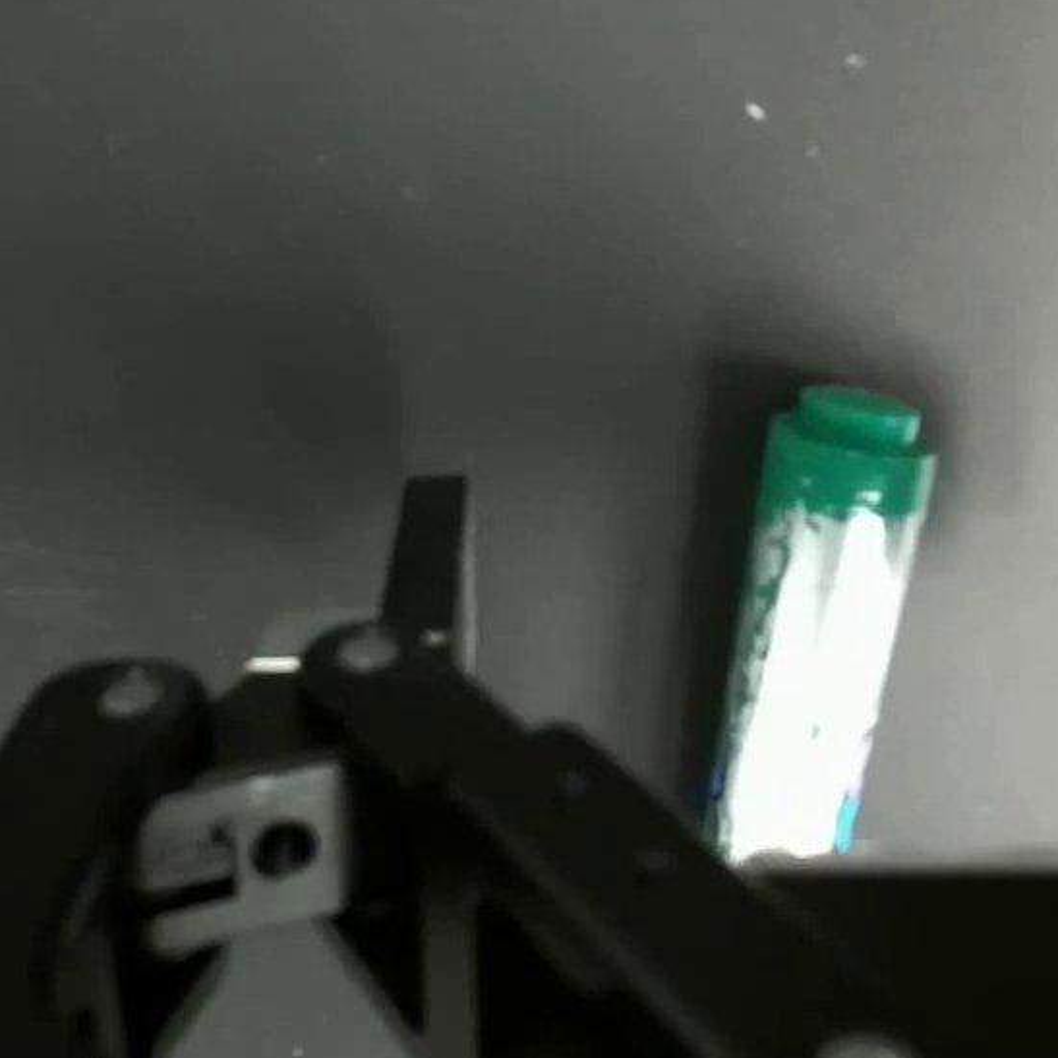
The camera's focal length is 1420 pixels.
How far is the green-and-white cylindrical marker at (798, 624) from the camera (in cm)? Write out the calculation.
Actual span: about 1.8 cm
Endpoints: (739, 614), (893, 640)
Span in the image = sqrt((893 - 739)^2 + (640 - 614)^2) = 156 px
Depth = focal length * actual span / span in the image = 1420 * 1.8 / 156 = 16.4 cm
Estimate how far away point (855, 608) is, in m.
0.168
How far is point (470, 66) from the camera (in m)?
0.172
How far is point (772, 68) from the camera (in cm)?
17.2
